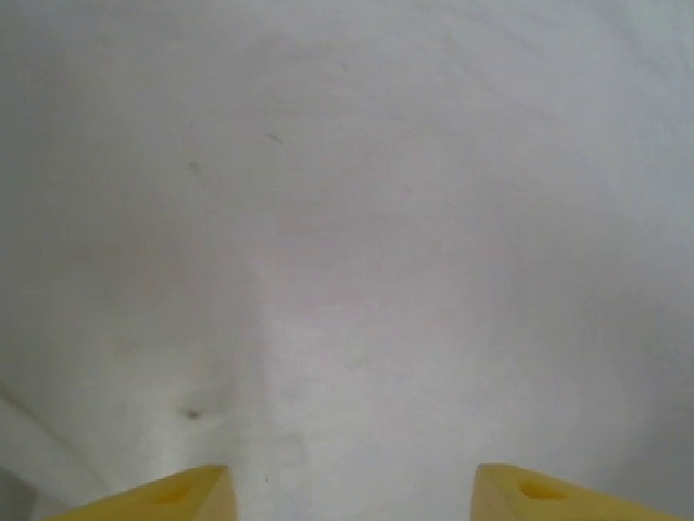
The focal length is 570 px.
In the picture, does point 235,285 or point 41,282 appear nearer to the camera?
point 41,282

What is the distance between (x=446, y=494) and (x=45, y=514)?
0.134 meters

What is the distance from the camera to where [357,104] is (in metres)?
0.195

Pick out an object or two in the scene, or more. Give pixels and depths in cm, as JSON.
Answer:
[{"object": "white cloth", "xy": [358, 225], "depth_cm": 19.2}]

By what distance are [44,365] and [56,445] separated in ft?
0.065

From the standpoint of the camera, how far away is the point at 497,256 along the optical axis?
0.755 ft

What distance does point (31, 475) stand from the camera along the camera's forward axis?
0.132 meters

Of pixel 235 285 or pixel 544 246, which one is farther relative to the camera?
pixel 544 246

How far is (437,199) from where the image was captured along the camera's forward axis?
0.702 ft

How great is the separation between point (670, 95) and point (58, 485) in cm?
34.6

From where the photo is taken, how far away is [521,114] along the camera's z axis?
245 mm

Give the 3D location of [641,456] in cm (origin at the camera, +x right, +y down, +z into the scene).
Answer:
(14.8, 9.9, 28.1)

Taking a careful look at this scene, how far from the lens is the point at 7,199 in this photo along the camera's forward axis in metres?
0.134

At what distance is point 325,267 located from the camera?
18.3 centimetres

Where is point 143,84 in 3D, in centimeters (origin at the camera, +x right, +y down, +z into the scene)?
(-5.5, -4.8, 15.5)

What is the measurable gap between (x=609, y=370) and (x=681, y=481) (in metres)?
0.093

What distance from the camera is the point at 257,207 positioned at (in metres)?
0.172

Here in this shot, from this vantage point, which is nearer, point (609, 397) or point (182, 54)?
point (182, 54)
